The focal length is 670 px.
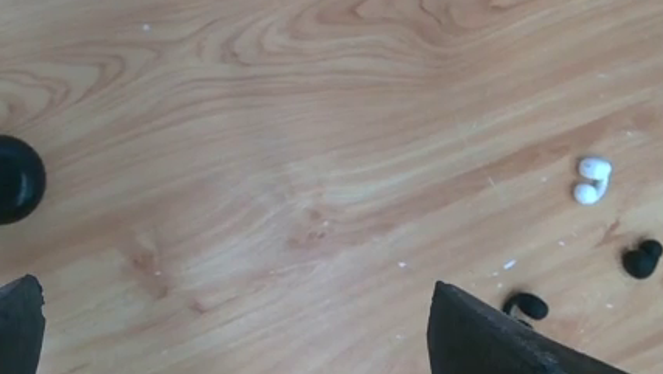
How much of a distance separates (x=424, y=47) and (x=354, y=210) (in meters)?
0.098

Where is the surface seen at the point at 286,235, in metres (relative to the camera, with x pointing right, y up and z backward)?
(-0.024, -0.025, -0.350)

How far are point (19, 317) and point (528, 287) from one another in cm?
33.8

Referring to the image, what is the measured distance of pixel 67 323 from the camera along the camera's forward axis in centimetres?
30.5

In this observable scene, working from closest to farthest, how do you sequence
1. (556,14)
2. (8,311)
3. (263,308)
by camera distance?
(8,311), (263,308), (556,14)

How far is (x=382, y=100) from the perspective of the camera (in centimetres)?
37.2

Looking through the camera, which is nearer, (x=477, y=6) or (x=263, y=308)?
(x=263, y=308)

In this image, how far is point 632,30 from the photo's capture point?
0.441m

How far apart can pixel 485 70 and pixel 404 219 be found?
9.8 centimetres

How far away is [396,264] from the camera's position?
0.377m

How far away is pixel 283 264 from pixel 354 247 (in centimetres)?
4.1

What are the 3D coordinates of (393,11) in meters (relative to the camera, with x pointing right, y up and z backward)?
(0.032, 0.094, -0.374)

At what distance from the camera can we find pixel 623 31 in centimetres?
43.9

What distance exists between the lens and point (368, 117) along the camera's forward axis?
1.210 feet

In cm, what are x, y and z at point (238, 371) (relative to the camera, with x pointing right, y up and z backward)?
(-4.8, -9.5, -34.0)

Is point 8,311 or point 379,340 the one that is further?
point 379,340

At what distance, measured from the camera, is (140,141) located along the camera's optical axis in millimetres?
319

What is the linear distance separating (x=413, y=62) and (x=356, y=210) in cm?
8.7

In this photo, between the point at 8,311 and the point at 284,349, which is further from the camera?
the point at 284,349

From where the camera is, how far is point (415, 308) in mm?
382

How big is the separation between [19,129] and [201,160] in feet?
0.288

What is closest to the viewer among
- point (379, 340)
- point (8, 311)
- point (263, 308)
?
point (8, 311)

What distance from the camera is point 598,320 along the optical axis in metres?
0.434
